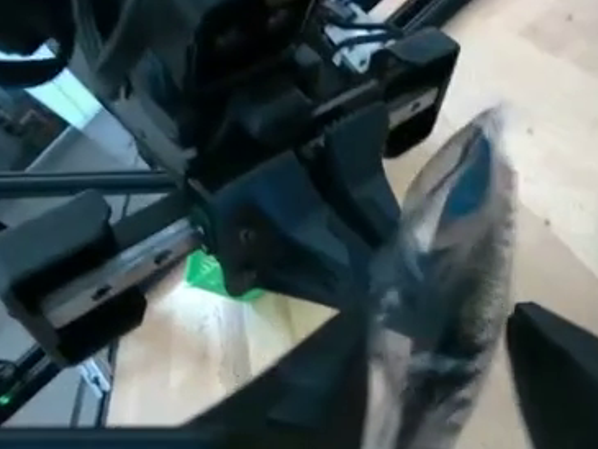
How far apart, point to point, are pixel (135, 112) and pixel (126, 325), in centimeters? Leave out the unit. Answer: 7.3
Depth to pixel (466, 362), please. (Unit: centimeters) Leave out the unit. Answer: 9.4
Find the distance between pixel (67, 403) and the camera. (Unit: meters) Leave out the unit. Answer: 2.783
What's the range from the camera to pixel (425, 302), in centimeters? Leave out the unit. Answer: 9.1
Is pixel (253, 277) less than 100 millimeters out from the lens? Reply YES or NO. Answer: NO
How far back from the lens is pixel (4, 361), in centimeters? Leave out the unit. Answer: 76.0
